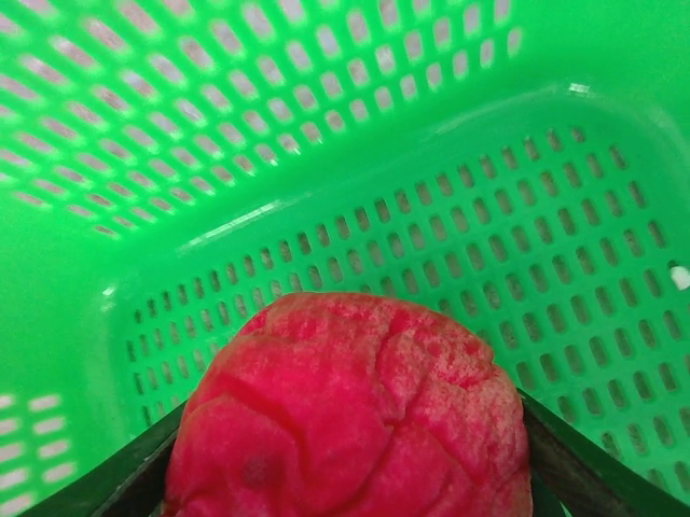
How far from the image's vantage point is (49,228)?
114mm

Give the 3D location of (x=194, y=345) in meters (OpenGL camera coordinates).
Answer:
(-0.050, -0.028, -0.137)

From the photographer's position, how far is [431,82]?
0.108 metres

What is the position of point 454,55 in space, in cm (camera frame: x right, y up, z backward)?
(2.6, 5.0, -10.3)

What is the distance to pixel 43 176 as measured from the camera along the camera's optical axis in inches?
3.91

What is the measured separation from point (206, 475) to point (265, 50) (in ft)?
0.261

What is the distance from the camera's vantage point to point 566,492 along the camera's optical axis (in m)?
0.064

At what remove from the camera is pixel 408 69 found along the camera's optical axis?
0.102 metres

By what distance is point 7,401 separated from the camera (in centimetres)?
11.9

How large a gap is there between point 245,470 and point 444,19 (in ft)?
0.317

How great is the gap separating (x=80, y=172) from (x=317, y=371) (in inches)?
3.14

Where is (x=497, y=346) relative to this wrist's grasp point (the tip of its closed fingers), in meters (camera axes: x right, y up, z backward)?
(0.039, 0.011, -0.020)

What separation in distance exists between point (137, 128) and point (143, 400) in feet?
0.299

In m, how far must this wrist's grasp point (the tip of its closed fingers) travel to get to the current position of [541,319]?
0.056

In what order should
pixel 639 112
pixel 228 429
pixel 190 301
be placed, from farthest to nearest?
pixel 190 301, pixel 639 112, pixel 228 429

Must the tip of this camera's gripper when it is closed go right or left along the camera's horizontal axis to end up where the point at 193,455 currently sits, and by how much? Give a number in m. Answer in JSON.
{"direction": "left", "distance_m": 0.026}

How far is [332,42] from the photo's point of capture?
89mm

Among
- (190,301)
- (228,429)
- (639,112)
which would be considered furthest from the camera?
(190,301)

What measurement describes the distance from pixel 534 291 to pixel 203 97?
9.6cm

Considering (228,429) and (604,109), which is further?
(604,109)

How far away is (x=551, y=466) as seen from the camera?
6.9 centimetres

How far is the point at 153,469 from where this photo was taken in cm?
6.6

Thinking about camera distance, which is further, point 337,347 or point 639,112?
point 639,112

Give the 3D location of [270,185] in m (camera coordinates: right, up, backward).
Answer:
(-0.023, 0.022, -0.125)

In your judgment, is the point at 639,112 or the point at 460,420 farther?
the point at 639,112

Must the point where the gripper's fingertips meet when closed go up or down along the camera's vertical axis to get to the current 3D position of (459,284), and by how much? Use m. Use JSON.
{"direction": "up", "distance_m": 0.027}
